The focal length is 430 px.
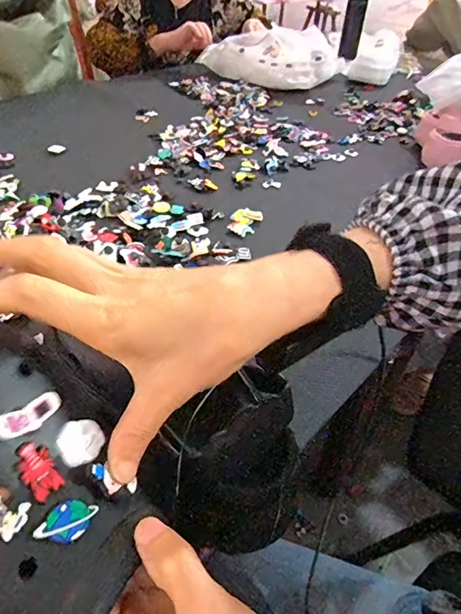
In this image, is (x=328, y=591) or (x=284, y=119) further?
(x=284, y=119)

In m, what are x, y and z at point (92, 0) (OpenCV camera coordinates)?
(-0.486, -1.081, 1.534)

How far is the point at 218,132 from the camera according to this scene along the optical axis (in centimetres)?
88.1

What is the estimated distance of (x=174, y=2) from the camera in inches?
51.86

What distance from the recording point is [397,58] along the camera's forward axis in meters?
1.30

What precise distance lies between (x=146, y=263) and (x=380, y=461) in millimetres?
610

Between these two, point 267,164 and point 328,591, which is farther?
point 267,164

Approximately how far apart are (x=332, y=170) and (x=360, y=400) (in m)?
0.44

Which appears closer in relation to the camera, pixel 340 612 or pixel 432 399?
pixel 340 612

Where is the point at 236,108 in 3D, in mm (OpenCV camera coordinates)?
(13, -449, 981)

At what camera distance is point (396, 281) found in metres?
0.24

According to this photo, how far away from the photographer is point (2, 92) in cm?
99.1

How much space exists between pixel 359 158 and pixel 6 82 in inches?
31.70

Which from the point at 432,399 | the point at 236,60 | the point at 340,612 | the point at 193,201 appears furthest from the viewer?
the point at 236,60

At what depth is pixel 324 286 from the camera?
0.22m

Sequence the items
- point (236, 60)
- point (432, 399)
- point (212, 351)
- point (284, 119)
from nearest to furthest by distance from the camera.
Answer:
1. point (212, 351)
2. point (432, 399)
3. point (284, 119)
4. point (236, 60)

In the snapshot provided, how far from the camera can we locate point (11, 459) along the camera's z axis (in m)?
0.20

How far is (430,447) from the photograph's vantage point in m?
0.79

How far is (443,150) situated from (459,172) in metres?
0.64

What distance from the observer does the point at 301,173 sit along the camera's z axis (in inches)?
30.88

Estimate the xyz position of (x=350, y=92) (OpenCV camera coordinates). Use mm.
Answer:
(319, -570, 1154)

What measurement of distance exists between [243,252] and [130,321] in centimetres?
38.5

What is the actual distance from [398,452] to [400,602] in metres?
0.32
